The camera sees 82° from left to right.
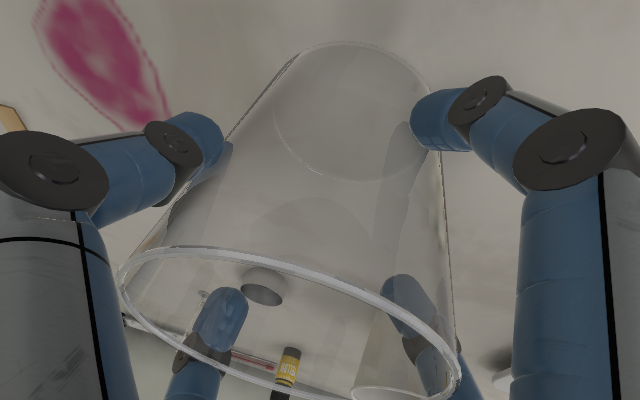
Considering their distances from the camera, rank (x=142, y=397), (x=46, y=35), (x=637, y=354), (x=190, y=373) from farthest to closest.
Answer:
1. (x=142, y=397)
2. (x=46, y=35)
3. (x=190, y=373)
4. (x=637, y=354)

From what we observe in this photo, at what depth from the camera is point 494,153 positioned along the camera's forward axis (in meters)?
0.079

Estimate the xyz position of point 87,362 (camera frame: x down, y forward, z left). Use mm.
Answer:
(20, 45, 28)

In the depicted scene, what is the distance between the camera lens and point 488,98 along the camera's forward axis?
3.46 inches

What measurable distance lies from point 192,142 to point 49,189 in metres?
0.044

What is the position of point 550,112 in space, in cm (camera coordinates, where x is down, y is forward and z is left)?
(-1.7, 7.1, -4.5)

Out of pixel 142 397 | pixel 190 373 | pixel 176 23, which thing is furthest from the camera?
pixel 142 397

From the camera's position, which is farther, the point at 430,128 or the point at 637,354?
the point at 430,128

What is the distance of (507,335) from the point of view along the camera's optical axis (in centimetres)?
29.0

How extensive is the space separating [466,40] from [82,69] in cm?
18.7

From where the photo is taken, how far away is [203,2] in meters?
0.148

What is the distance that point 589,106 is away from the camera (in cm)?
14.2

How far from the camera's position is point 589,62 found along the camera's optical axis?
0.130 m

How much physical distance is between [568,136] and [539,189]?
0.035 ft

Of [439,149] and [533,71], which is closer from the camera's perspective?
[439,149]

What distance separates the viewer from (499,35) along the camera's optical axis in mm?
131

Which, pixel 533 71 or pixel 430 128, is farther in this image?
pixel 533 71

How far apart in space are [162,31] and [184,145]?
0.323ft

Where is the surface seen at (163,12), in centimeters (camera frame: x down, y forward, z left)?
(-8.0, 15.6, 6.7)

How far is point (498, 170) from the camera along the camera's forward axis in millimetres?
80

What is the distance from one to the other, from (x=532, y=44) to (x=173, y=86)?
15.9 cm

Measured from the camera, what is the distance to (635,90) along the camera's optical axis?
134 millimetres
